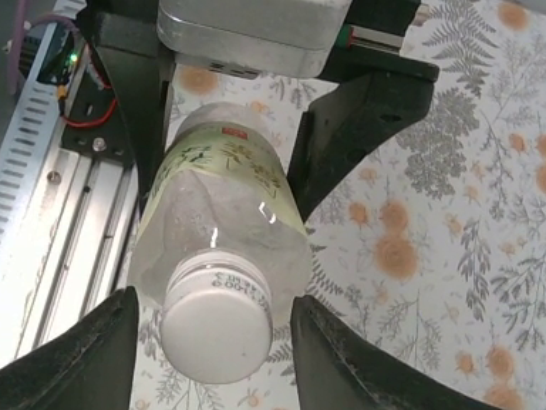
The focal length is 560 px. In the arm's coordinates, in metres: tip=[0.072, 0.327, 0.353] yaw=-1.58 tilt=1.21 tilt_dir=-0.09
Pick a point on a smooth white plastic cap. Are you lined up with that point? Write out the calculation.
Smooth white plastic cap: pixel (215, 318)
Going straight down, the gripper lands at: (213, 306)
Gap right in the image ≈ -0.001 m
Gap up in the image ≈ -0.004 m
Image right, in the arm's axes = (cos(yaw), sin(yaw)) = (cos(-1.58), sin(-1.58)) = (-0.009, -1.000)
Image up, in the arm's axes = (-sin(yaw), cos(yaw)) = (1.000, -0.009)
Move = gap right * image right + gap up * image up = -0.001 * (-0.009, -1.000) + (-0.004) * (1.000, -0.009) = (-0.004, 0.001) m
Goal = tip + move = (0.072, 0.327) + (-0.004, 0.001) = (0.068, 0.328) m
Length of the move = sqrt((-0.004)^2 + 0.001^2) = 0.004 m
Lined up (within 0.02 m)? 0.004 < 0.02, so yes
